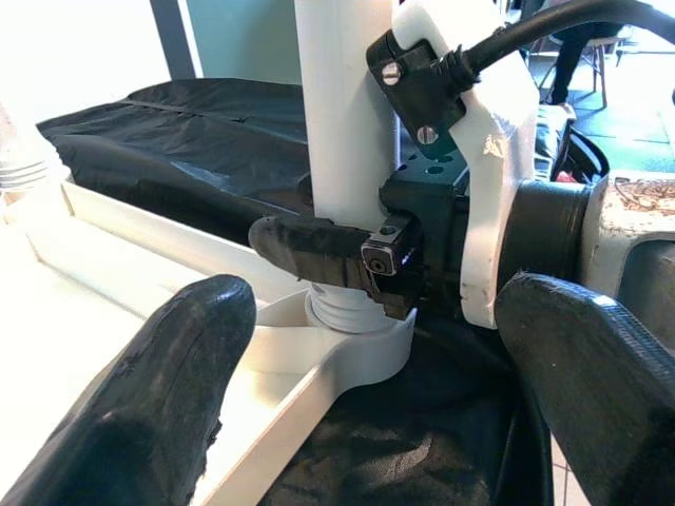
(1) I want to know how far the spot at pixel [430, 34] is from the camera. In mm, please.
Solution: 105 millimetres
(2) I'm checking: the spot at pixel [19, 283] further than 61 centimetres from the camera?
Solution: No
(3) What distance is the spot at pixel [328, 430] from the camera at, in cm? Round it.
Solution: 18 centimetres
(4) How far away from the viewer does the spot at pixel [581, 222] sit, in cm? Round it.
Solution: 12 centimetres
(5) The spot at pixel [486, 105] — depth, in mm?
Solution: 109 millimetres
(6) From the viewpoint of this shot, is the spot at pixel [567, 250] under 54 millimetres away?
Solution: No
